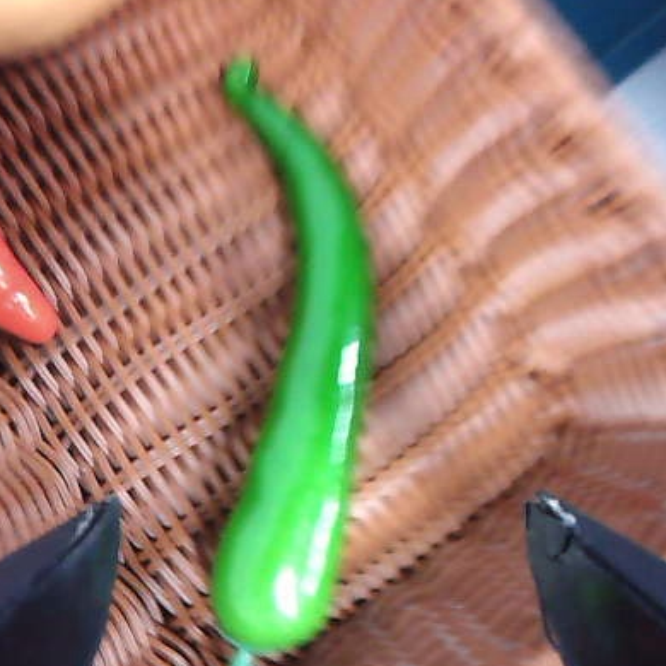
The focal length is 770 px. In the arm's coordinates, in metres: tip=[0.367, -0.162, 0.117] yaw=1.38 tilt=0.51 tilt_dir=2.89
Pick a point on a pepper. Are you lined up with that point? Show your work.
Pepper: pixel (301, 398)
Spot straight below the gripper: (319, 508)
Error right in the image ≈ -0.005 m
Error up in the image ≈ 0.029 m
Image right, in the arm's axes = (cos(yaw), sin(yaw)) = (cos(1.38), sin(1.38)) = (0.190, 0.982)
Image up, in the arm's axes = (-sin(yaw), cos(yaw)) = (-0.982, 0.190)
Move = error right × image right + error up × image up = -0.005 × (0.190, 0.982) + 0.029 × (-0.982, 0.190) = (-0.029, 0.001) m
Goal = tip + move = (0.367, -0.162) + (-0.029, 0.001) = (0.338, -0.161) m
Distance to move = √((-0.029)² + 0.001²) = 0.029 m
Lined up (within 0.02 m)? 0.029 ≥ 0.02, so no
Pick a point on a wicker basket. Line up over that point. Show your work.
Wicker basket: pixel (571, 311)
Spot straight below the gripper: (319, 508)
Error right in the image ≈ 0.071 m
Error up in the image ≈ 0.053 m
Image right, in the arm's axes = (cos(yaw), sin(yaw)) = (cos(1.38), sin(1.38)) = (0.190, 0.982)
Image up, in the arm's axes = (-sin(yaw), cos(yaw)) = (-0.982, 0.190)
Move = error right × image right + error up × image up = 0.071 × (0.190, 0.982) + 0.053 × (-0.982, 0.190) = (-0.039, 0.080) m
Goal = tip + move = (0.367, -0.162) + (-0.039, 0.080) = (0.328, -0.082) m
Distance to move = √((-0.039)² + 0.080²) = 0.089 m
Lined up before the move (within 0.02 m)? 0.089 ≥ 0.02, so no
